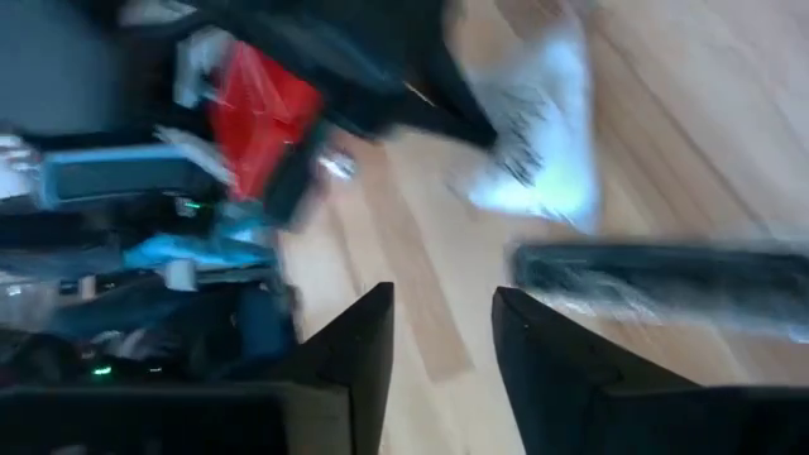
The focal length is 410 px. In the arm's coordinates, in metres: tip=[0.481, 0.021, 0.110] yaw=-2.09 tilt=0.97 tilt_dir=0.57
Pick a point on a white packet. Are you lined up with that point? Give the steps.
White packet: at (537, 181)
Where the gripper would land if lowered straight down: (636, 278)
Error right in the image ~ -0.046 m
Error up in the image ~ 0.048 m
Image right, in the arm's axes = (cos(yaw), sin(yaw)) = (cos(-2.09), sin(-2.09)) = (-0.496, -0.868)
Image up, in the arm's axes = (-sin(yaw), cos(yaw)) = (0.868, -0.496)
Move = error right * image right + error up * image up = -0.046 * (-0.496, -0.868) + 0.048 * (0.868, -0.496) = (0.064, 0.016) m
Target = tip + move = (0.481, 0.021) + (0.064, 0.016) = (0.545, 0.037) m
Distance to move = sqrt(0.064**2 + 0.016**2) = 0.066 m
Lined up (within 0.02 m)? 0.066 >= 0.02, so no
